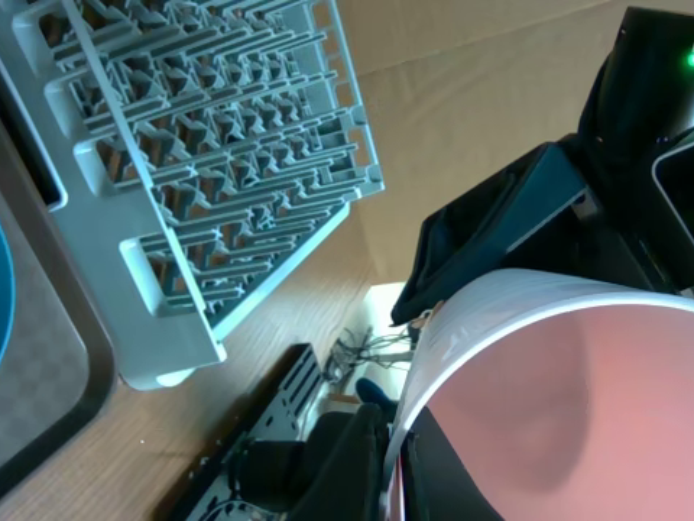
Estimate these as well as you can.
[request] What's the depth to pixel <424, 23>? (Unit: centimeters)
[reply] Roughly 76.1 cm
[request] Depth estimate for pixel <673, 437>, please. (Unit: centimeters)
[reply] Roughly 10.3 cm
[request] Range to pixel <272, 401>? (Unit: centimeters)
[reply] Roughly 55.1 cm
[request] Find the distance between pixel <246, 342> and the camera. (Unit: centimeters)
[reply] Roughly 56.2 cm
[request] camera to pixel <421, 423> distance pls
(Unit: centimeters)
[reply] Roughly 8.0 cm
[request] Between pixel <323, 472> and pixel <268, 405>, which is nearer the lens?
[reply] Pixel <323, 472>
